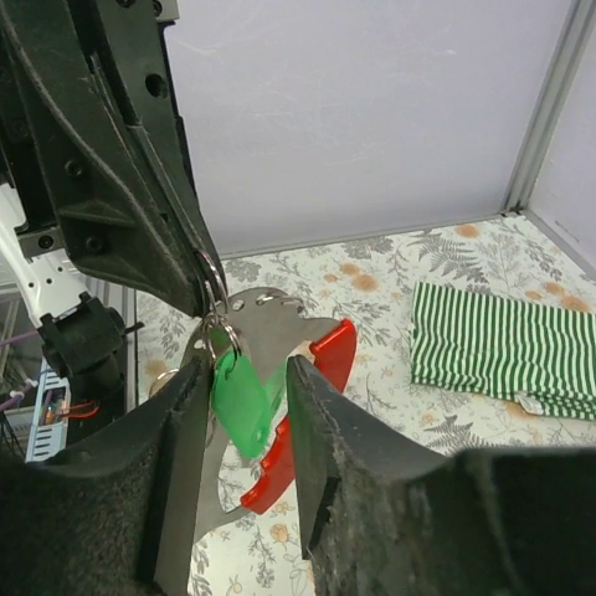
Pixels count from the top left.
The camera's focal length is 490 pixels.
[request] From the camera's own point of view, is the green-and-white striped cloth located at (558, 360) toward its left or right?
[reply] right
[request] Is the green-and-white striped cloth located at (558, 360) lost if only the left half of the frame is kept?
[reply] yes
